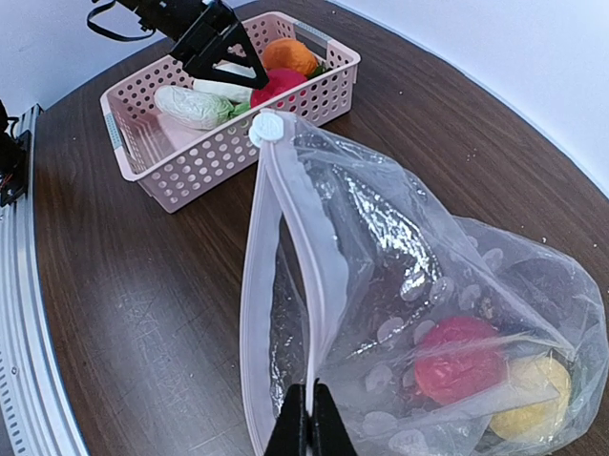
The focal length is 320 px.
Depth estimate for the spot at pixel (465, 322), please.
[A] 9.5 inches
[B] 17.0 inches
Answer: [A]
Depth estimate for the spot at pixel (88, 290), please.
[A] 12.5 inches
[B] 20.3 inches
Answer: [A]
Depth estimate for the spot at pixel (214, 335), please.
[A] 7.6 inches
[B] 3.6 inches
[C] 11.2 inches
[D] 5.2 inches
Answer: [C]
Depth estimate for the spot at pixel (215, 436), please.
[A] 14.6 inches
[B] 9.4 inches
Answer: [B]
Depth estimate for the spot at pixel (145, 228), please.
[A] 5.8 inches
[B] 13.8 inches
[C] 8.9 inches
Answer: [B]
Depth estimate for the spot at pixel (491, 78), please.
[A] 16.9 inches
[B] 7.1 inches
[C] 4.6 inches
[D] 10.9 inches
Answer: [A]
